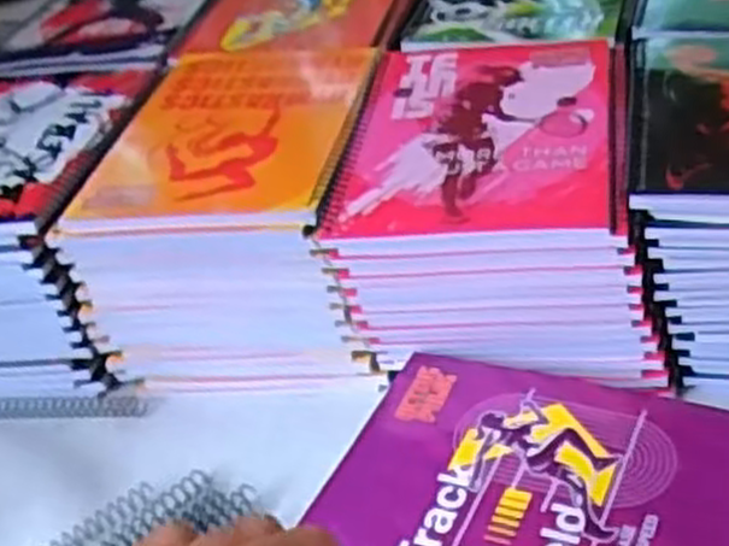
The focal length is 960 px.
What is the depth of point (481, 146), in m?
0.545
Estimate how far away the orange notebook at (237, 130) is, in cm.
58.7
